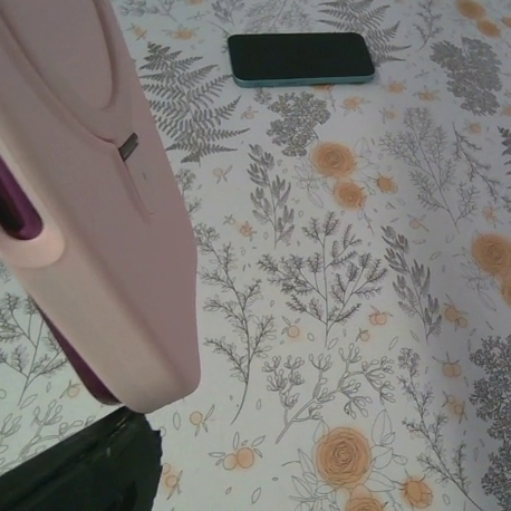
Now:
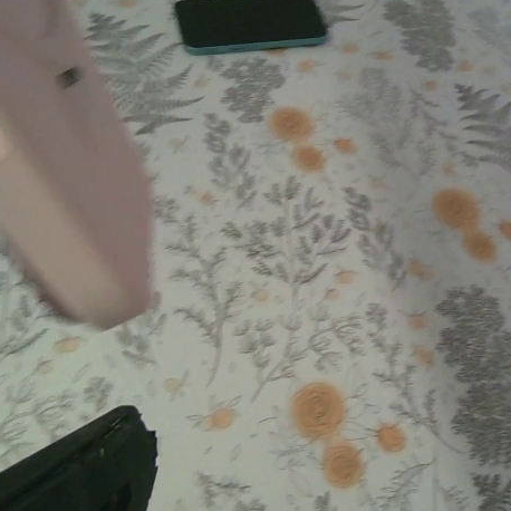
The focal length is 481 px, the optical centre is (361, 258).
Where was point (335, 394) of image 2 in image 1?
[361, 441]
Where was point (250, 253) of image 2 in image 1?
[285, 288]
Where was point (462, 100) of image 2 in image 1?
[506, 145]
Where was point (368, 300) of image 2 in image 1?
[401, 344]
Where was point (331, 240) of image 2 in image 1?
[367, 279]
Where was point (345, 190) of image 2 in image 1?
[383, 229]
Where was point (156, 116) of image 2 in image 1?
[202, 145]
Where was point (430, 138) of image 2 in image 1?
[471, 181]
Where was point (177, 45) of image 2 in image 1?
[228, 77]
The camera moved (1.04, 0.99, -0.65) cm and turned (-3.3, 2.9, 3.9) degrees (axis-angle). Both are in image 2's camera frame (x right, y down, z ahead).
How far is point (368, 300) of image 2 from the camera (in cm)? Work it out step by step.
Match in image 1: (401, 344)
Lens distortion: small
With the camera's turn undone = (401, 344) rotated by (3.3, -2.9, -3.9) degrees = (381, 313)
Parallax in x = 381 - 368 = 13 px
Pixels from centre = 381 - 361 = 20 px
Depth = (focal length * move right - pixels from centre * move ahead) / parallax = (481 * 1.04 - 20 * (-0.65)) / 13 = (500.24 - (-13)) / 13 = 513.24 / 13 = 39.5 cm
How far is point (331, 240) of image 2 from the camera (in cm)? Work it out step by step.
Match in image 1: (367, 279)
Lens distortion: small
With the camera's turn undone = (367, 279) rotated by (3.3, -2.9, -3.9) degrees = (343, 252)
Parallax in x = 343 - 331 = 12 px
Pixels from centre = 343 - 361 = -18 px
Depth = (focal length * move right - pixels from centre * move ahead) / parallax = (481 * 1.04 - (-18) * (-0.65)) / 12 = (500.24 - 11.7) / 12 = 488.54 / 12 = 40.7 cm
